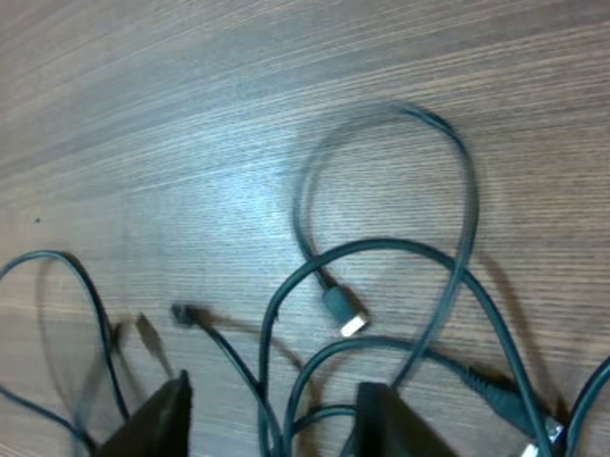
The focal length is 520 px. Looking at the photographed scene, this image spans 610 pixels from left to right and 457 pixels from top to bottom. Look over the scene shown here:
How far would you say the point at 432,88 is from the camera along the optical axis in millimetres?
271

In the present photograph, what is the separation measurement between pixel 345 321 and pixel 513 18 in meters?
0.176

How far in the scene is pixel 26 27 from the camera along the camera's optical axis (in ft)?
1.581

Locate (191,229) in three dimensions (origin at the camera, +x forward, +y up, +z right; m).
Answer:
(0.354, 0.000, -0.079)

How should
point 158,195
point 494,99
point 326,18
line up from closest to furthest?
point 494,99 → point 326,18 → point 158,195

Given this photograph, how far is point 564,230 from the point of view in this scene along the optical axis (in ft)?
0.778

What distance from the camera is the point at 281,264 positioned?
314 mm

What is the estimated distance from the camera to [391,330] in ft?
0.907

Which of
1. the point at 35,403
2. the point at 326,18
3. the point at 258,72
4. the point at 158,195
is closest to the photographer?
the point at 326,18

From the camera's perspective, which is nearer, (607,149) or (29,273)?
(607,149)

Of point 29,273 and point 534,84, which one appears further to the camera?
point 29,273

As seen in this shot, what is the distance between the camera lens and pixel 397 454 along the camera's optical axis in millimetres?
69

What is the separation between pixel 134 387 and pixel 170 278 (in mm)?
89

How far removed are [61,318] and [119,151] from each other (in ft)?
0.498

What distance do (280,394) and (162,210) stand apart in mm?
155

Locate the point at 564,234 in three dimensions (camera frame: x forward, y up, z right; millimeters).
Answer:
(237, -2, 117)

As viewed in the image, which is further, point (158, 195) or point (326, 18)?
point (158, 195)

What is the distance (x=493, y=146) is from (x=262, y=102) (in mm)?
145

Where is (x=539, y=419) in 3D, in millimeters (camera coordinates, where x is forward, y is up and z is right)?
(231, -84, 102)

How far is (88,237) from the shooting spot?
0.413m

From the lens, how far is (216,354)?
0.336 m

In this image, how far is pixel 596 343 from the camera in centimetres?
22.9

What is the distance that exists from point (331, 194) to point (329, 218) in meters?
0.014
